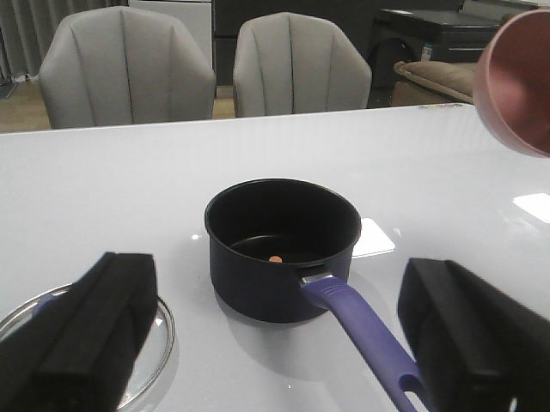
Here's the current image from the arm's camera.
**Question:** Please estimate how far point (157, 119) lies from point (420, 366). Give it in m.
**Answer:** 1.359 m

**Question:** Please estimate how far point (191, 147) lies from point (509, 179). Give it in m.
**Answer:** 0.589 m

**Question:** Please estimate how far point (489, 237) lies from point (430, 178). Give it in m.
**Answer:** 0.179 m

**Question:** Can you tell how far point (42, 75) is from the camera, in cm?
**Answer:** 114.5 cm

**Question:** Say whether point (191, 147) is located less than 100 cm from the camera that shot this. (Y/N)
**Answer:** Y

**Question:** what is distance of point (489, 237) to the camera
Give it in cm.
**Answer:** 59.6 cm

